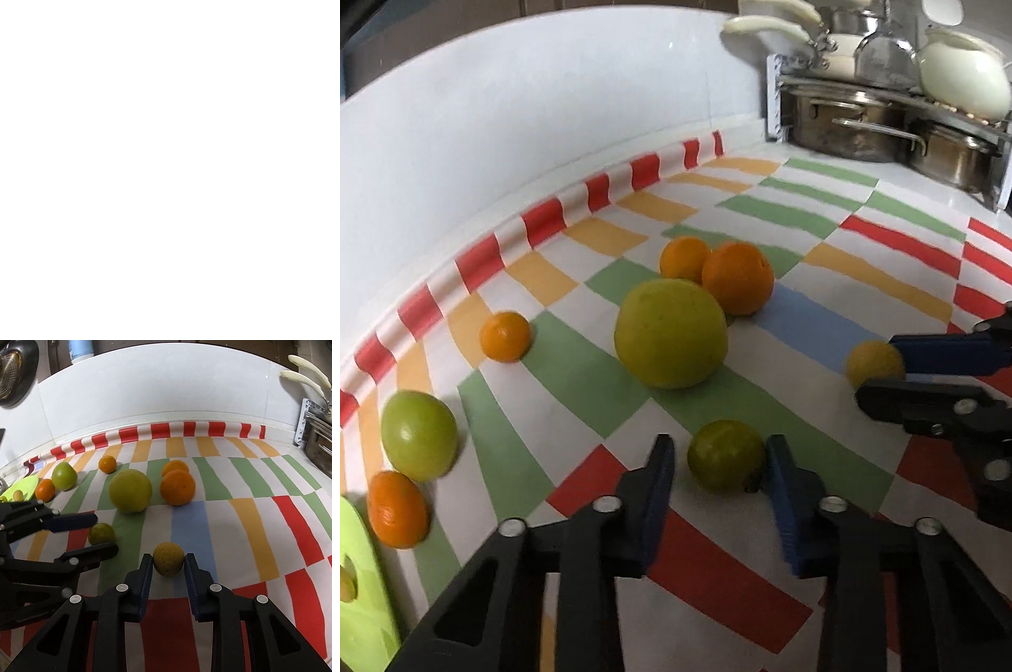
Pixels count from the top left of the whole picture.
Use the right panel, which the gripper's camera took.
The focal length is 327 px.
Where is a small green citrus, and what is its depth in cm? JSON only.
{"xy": [725, 454], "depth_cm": 10.7}
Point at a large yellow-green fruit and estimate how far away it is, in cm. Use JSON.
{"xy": [669, 334], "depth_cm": 12.6}
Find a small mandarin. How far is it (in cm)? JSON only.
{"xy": [506, 337], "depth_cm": 16.1}
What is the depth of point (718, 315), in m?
0.14
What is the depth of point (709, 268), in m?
0.17
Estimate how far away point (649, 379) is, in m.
0.14
